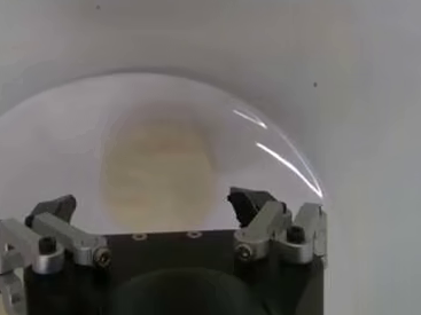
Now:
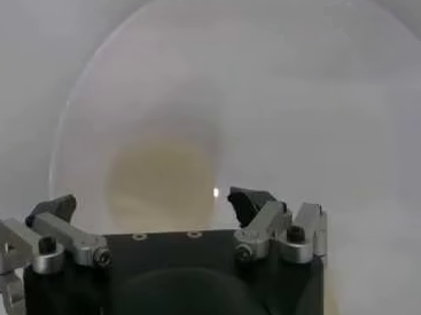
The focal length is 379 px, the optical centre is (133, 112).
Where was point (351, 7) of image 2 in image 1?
[208, 93]
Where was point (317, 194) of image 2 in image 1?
hidden
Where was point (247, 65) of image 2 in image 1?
[107, 171]
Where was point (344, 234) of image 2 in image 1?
out of view
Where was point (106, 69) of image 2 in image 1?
out of view
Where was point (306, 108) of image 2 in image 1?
[178, 204]
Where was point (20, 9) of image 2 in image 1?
out of view
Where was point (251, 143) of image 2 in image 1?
hidden
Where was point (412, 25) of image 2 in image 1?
[275, 98]
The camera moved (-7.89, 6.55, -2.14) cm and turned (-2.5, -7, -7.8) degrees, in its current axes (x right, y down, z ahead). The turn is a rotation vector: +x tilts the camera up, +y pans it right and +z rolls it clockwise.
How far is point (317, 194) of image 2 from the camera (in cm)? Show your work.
Match in image 1: hidden, so can't triangulate
Depth ≈ 29.9 cm
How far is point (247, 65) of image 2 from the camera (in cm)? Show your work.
Match in image 1: (107, 171)
Lens distortion: small
Corrected for the turn = (107, 171) rotated by (2.5, 7, 7.8) degrees = (147, 153)
Disparity in x = 147 - 247 = -100 px
Pixels from centre = 147 - 133 = 14 px
Depth = (focal length × move right - pixels from centre × move ahead) / disparity = (379 × (-7.89) - 14 × (-2.14)) / (-100) = (-2990.31 - (-29.96)) / (-100) = -2960.35 / (-100) = 29.6 cm
